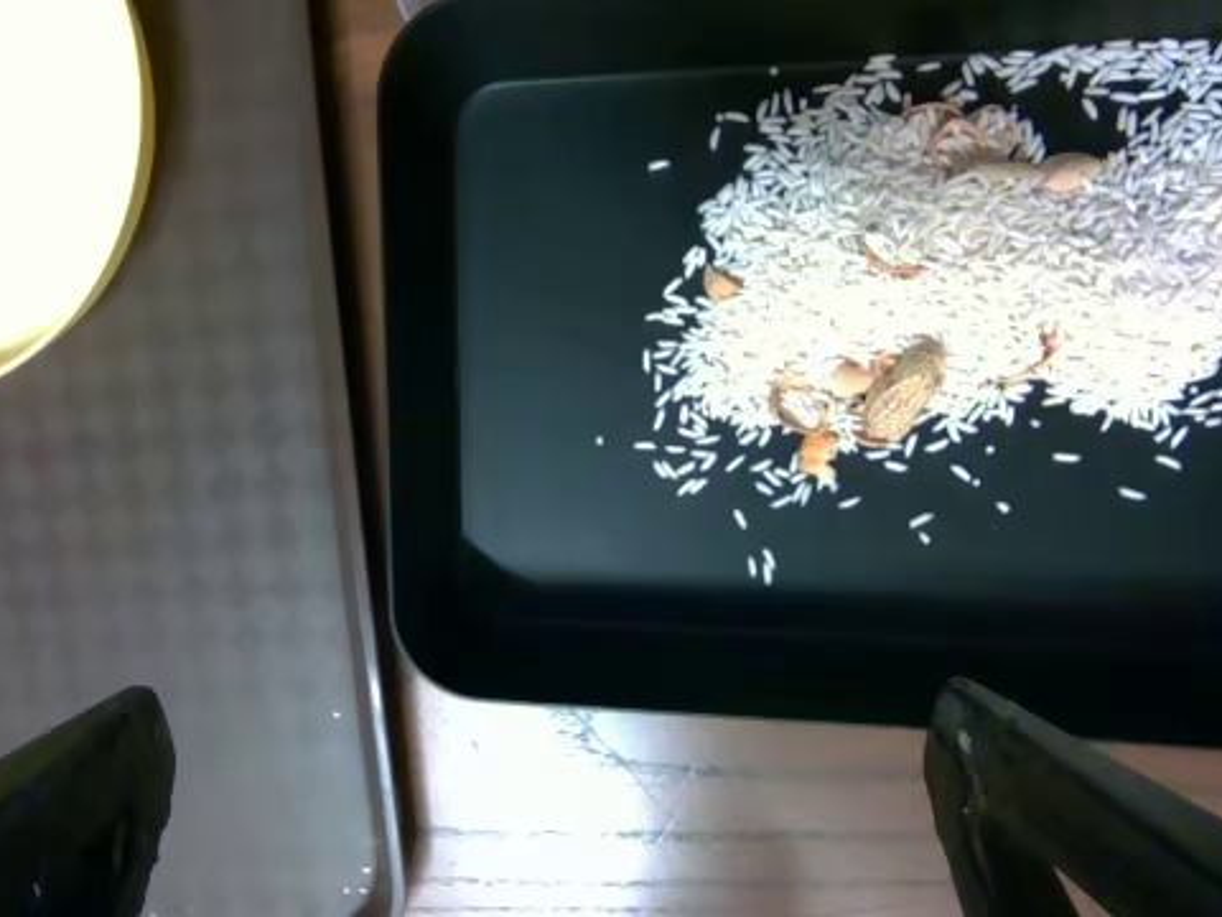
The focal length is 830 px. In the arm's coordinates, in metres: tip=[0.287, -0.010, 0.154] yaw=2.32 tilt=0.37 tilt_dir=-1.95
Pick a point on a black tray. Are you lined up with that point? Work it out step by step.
Black tray: pixel (1141, 615)
Going straight down, the gripper lands at: (620, 517)
Error right in the picture ~ 0.149 m
Error up in the picture ~ -0.022 m
Picture right, in the arm's axes = (cos(yaw), sin(yaw)) = (cos(2.32), sin(2.32)) = (-0.681, 0.732)
Picture up, in the arm's axes = (-sin(yaw), cos(yaw)) = (-0.732, -0.681)
Move = error right * picture right + error up * picture up = 0.149 * (-0.681, 0.732) + (-0.022) * (-0.732, -0.681) = (-0.085, 0.124) m
Goal = tip + move = (0.287, -0.010) + (-0.085, 0.124) = (0.202, 0.114) m
Length of the move = sqrt((-0.085)**2 + 0.124**2) = 0.150 m
Lined up (within 0.02 m)? 0.150 >= 0.02, so no
